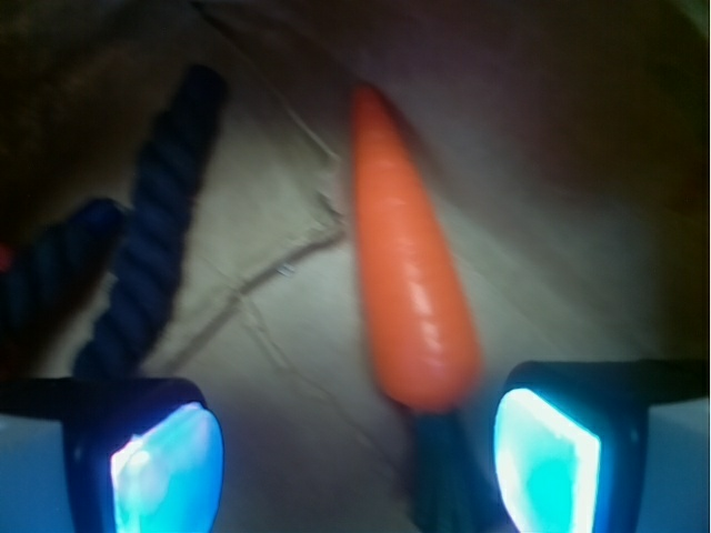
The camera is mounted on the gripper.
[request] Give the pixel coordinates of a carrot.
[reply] (411, 278)
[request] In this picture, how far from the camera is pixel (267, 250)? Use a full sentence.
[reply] Pixel (267, 250) lies at roughly 114 mm from the camera.
